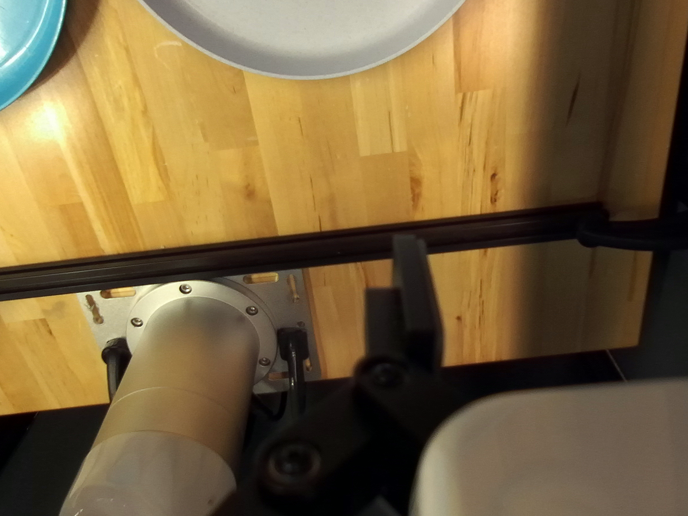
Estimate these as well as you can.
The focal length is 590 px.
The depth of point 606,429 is 3 inches.
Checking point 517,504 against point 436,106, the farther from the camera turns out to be point 436,106.
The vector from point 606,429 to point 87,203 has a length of 18 inches.
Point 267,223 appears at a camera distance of 18 inches.
